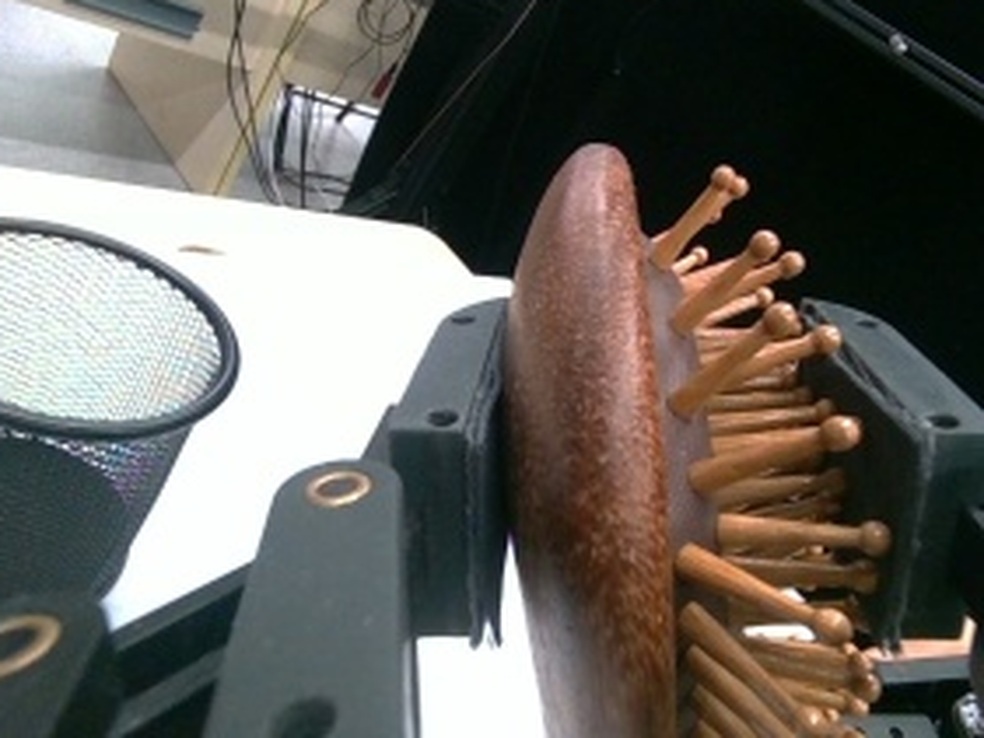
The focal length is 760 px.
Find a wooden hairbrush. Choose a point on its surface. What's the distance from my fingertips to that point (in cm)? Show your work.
Where the fingertips would meet: pixel (649, 361), depth ≈ 11.2 cm
Wooden hairbrush: pixel (621, 386), depth ≈ 7.8 cm
Forward = object depth - fingertip depth = 7.8 - 11.2 = -3.4 cm
Right of the fingertips ≈ -0.6 cm
Down from the fingertips ≈ 0.1 cm
Distance = √(forward² + right² + down²) = √((-3.4)² + (-0.6)² + 0.1²) = 3.5 cm
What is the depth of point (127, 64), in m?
1.772
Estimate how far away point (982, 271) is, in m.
1.115
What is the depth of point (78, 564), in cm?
21.8
